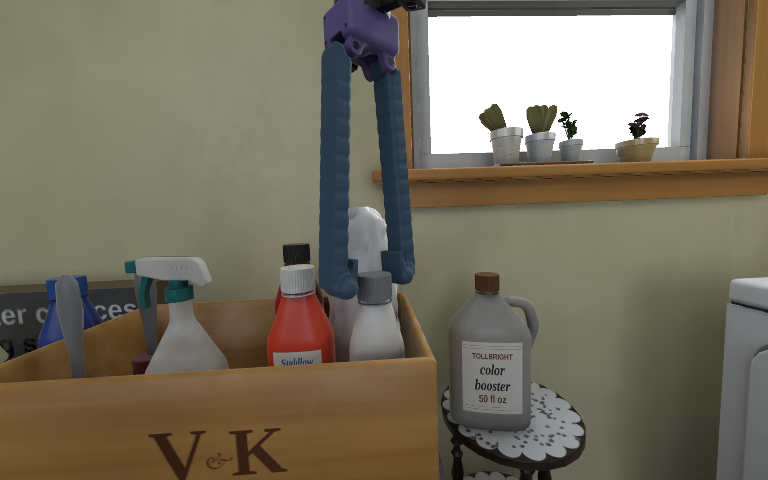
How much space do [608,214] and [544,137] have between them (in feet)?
0.930

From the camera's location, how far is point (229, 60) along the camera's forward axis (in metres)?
0.703

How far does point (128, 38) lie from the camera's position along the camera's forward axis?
2.258 feet

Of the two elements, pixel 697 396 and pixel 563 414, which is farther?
pixel 697 396

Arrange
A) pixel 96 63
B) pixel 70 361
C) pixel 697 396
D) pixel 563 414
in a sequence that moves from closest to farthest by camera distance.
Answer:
pixel 70 361 < pixel 563 414 < pixel 96 63 < pixel 697 396

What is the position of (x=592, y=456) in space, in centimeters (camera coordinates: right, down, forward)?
(60.0, 62.3, 83.9)

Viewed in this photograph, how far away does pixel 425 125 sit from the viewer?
825 mm

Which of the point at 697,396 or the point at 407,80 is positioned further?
the point at 697,396

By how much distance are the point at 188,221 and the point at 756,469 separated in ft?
4.049

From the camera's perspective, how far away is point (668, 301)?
0.811 m

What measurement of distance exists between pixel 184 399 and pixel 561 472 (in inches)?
40.52

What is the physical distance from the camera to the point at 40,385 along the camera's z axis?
29.0 cm

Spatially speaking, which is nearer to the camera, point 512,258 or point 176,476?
point 176,476

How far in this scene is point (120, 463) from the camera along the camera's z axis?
29.9cm

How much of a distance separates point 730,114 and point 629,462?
101.7 cm

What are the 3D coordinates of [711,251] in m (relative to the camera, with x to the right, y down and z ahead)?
(0.906, 0.032, 0.805)

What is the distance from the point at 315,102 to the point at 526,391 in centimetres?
77.4

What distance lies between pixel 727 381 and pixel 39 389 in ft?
3.385

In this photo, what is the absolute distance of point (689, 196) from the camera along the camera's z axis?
2.528 ft

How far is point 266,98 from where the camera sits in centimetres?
71.5

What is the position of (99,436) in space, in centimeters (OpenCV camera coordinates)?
(-28.9, 19.9, 29.5)

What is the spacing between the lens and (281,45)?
2.318 ft

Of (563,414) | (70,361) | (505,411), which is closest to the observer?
(70,361)
